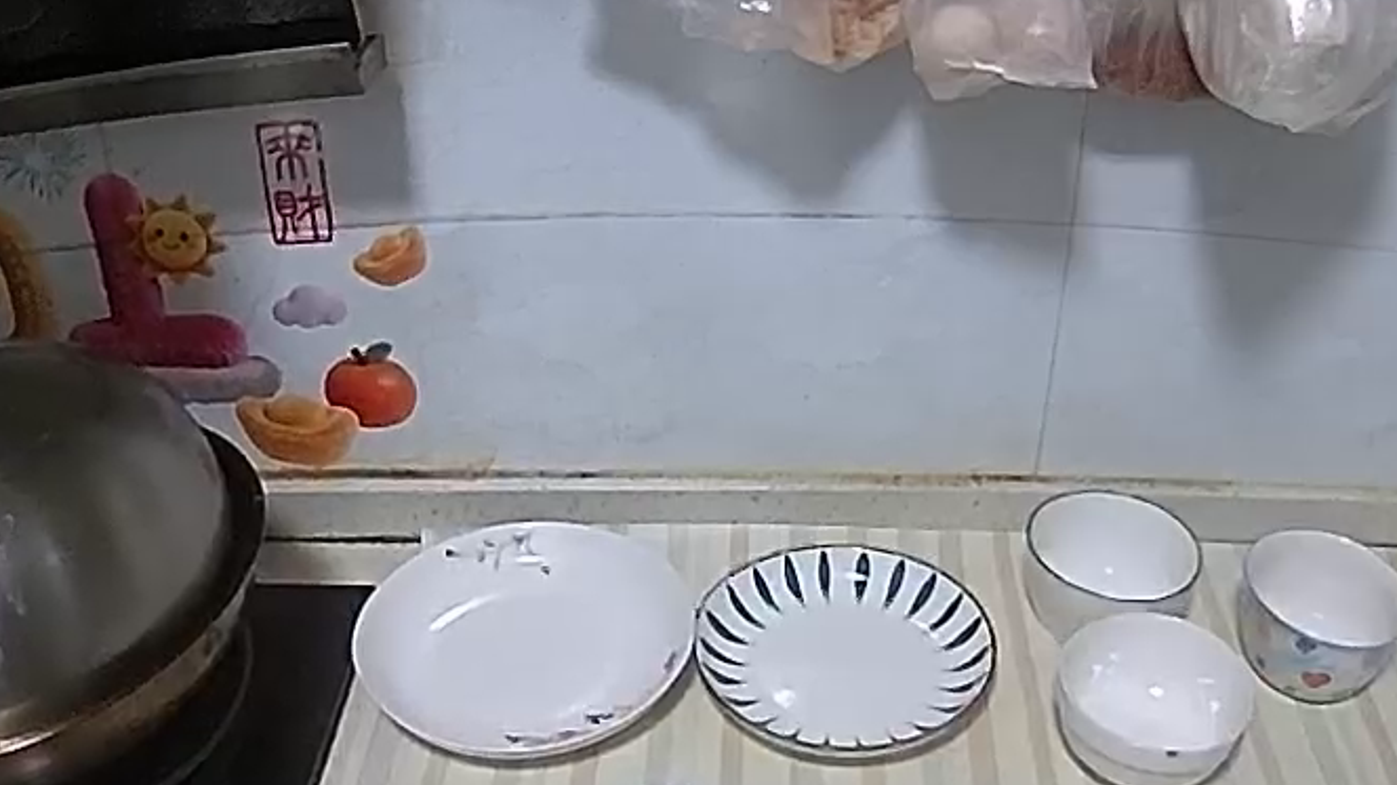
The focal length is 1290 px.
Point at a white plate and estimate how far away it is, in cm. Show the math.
Position in the image: (524, 634)
Edges: (355, 660), (690, 630)
Size in pixels = sqrt((690 - 355)^2 + (660 - 630)^2) = 336 px
Actual size: about 20.4 cm
Depth = focal length * actual size / size in pixels = 1290 * 20.4 / 336 = 78.3 cm
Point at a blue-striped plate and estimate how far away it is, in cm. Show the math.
Position in the image: (848, 647)
Edges: (695, 645), (993, 663)
Size in pixels = sqrt((993 - 695)^2 + (663 - 645)^2) = 299 px
Actual size: about 18.0 cm
Depth = focal length * actual size / size in pixels = 1290 * 18.0 / 299 = 77.7 cm
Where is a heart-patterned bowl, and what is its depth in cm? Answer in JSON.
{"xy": [1328, 613], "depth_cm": 77.5}
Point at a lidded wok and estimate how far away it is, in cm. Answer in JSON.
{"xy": [1, 590], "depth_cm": 49.1}
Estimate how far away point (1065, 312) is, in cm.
72.9
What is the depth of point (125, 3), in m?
0.51
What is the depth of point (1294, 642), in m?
0.72
